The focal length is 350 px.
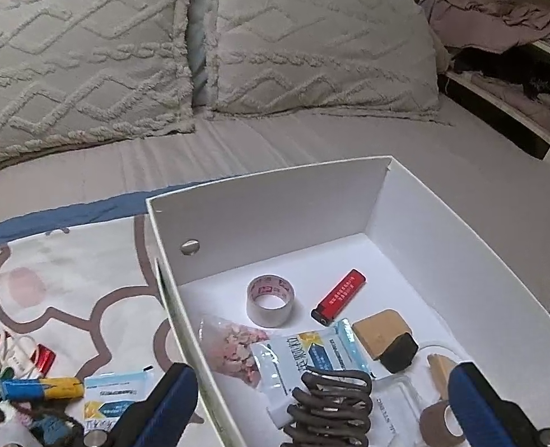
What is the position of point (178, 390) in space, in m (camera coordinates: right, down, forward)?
(-0.031, 0.050, 0.094)

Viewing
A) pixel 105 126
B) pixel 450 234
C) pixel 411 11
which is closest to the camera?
pixel 450 234

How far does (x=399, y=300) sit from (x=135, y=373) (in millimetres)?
280

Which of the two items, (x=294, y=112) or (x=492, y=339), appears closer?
(x=492, y=339)

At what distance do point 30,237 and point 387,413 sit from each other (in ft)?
1.294

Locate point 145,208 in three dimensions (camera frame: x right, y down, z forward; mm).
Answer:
(-152, -21, 385)

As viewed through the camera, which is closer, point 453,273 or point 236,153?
point 453,273

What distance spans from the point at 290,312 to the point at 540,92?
1159 mm

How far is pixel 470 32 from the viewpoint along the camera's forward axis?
883mm

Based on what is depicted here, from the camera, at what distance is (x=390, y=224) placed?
383 mm

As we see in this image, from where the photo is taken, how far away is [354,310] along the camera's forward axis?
33.6 cm

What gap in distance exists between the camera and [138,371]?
0.264 metres

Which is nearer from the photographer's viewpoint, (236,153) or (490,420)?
(490,420)

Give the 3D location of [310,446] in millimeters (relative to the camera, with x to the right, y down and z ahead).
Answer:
(20, 148, 195)

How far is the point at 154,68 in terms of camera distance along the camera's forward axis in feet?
1.866

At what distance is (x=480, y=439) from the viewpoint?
6.9cm

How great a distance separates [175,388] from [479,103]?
4.071 feet

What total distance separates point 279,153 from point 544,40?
2.974ft

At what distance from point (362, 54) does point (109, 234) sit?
0.678m

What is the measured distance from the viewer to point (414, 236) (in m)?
0.351

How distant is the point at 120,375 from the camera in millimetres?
257

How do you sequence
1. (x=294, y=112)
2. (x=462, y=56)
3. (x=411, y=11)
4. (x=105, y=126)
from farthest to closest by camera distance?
(x=462, y=56)
(x=411, y=11)
(x=294, y=112)
(x=105, y=126)

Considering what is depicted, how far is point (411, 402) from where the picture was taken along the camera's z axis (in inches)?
10.16
